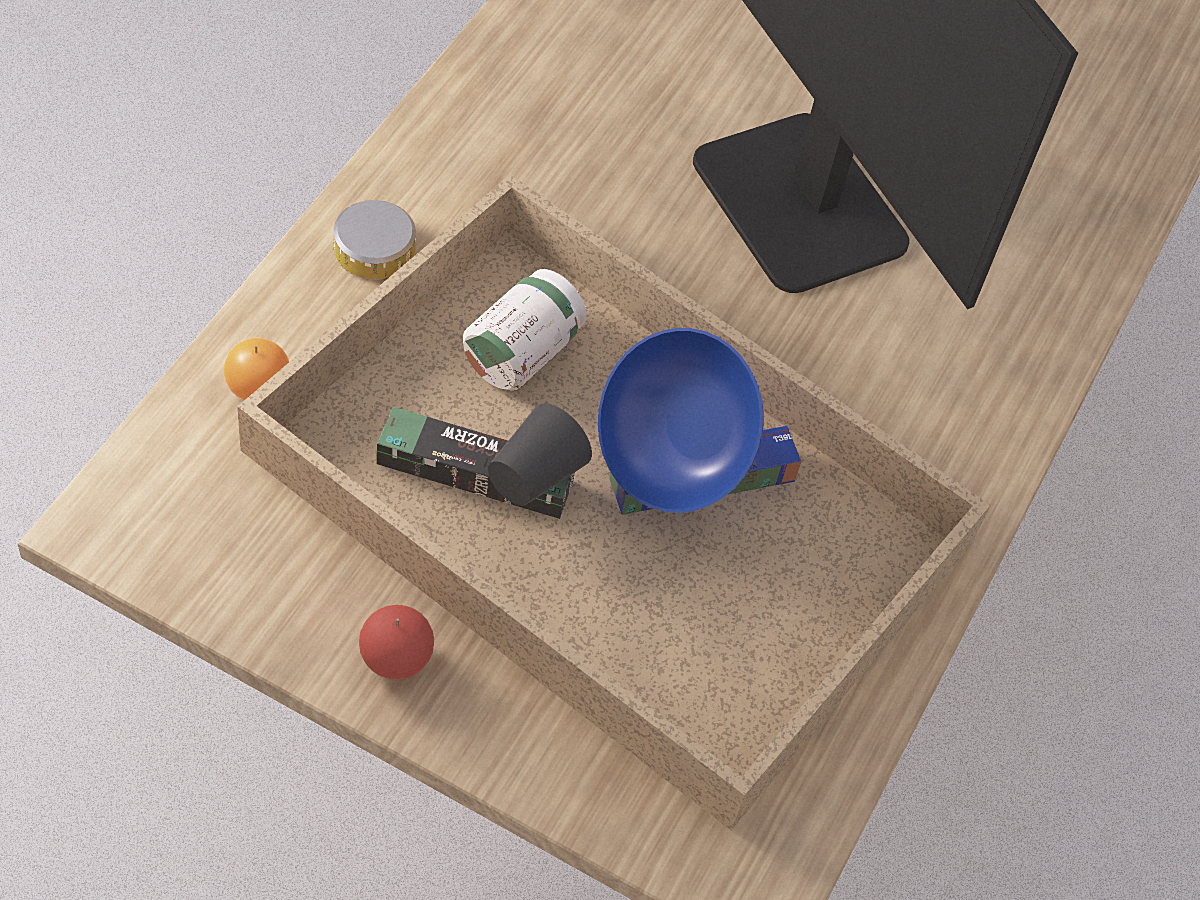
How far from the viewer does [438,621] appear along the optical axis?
192.9 centimetres

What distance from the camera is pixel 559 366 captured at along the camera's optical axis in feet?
6.904

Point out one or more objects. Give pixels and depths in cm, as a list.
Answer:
- monitor (911, 125): 199.1 cm
- cup (539, 455): 191.6 cm

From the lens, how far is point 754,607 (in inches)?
77.54

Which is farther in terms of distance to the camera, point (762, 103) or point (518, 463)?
point (762, 103)

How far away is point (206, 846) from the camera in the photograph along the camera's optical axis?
252.6 cm

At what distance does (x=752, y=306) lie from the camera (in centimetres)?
217.8

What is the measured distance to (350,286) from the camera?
7.013 feet

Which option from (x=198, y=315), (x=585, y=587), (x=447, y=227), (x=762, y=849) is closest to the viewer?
(x=762, y=849)

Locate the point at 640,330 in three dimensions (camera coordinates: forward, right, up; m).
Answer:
(2.141, 0.042, 0.124)

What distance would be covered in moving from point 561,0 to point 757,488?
694 millimetres

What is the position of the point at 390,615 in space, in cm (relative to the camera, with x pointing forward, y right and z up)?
(185.8, -18.8, -14.9)

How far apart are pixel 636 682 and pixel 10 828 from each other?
991mm

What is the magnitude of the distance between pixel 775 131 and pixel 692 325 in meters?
0.336

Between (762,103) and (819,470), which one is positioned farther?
(762,103)

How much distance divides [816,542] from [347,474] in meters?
0.461

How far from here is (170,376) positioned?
205.2 cm

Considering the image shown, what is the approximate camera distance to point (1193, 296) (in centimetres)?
318.5
